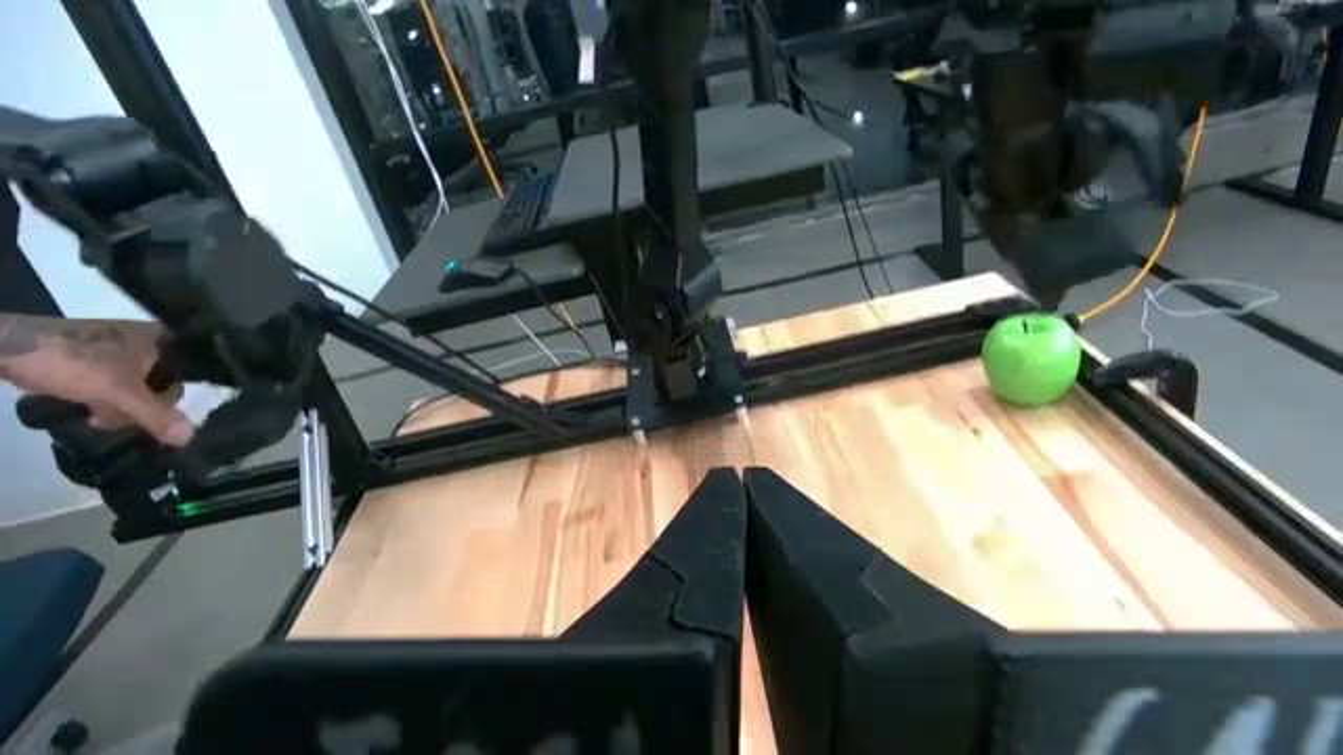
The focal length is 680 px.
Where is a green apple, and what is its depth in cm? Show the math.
Pixel: (1033, 347)
Endpoints: (1031, 313), (1031, 405)
Size in pixels = 405 - 313 = 92 px
Real size ~ 8.2 cm
Depth = focal length * real size / size in pixels = 680 * 8.2 / 92 = 60.6 cm
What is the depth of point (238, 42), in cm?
276.7
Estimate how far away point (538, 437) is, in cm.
71.9
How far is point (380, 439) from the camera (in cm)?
78.0
